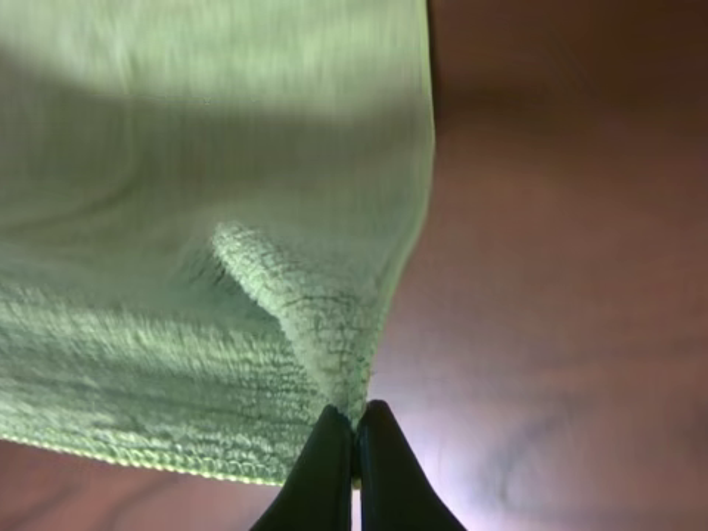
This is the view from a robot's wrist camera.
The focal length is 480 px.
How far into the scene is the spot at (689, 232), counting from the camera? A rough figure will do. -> 0.18 m
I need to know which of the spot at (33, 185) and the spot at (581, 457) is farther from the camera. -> the spot at (33, 185)
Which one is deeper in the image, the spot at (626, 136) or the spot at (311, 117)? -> the spot at (311, 117)
